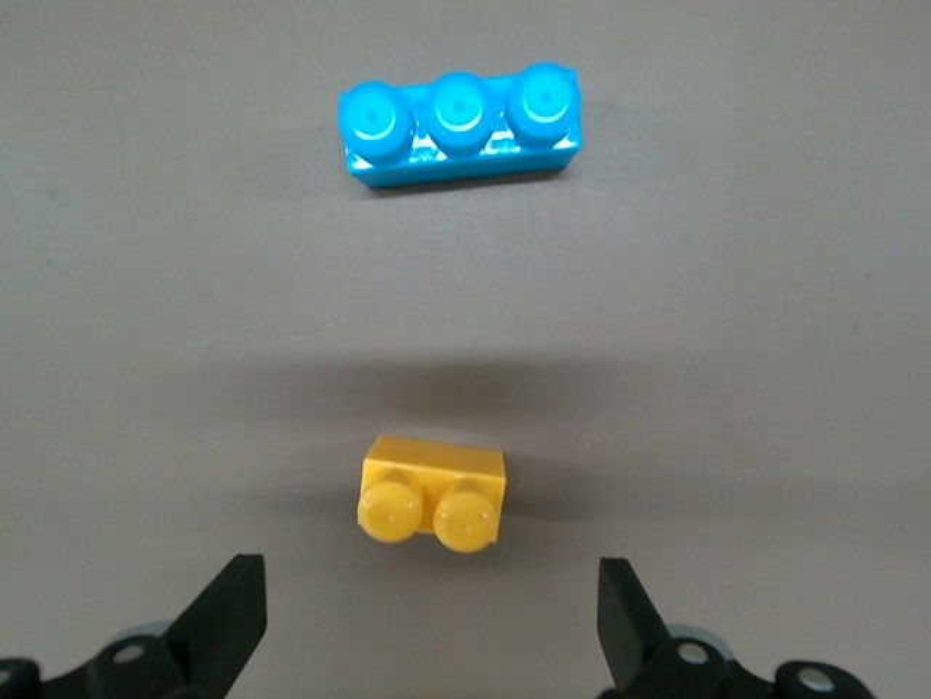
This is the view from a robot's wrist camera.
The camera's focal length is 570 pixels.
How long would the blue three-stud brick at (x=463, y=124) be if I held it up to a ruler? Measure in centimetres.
Approximately 8.9 centimetres
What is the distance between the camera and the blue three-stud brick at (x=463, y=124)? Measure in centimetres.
Approximately 20.9 centimetres
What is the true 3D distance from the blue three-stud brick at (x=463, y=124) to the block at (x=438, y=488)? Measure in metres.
Approximately 0.148 metres
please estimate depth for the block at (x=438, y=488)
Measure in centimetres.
Approximately 24.4 centimetres
